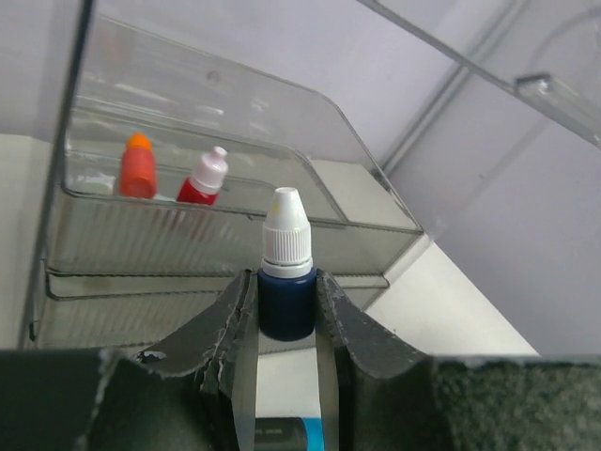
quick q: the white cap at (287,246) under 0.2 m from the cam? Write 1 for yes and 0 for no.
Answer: 1
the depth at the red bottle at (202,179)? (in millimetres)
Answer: 223
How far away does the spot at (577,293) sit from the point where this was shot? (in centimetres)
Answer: 63.0
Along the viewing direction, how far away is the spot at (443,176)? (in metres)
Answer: 0.765
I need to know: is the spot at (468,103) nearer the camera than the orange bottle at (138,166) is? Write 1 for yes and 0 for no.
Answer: 0
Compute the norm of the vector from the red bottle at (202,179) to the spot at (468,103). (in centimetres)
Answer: 64.1
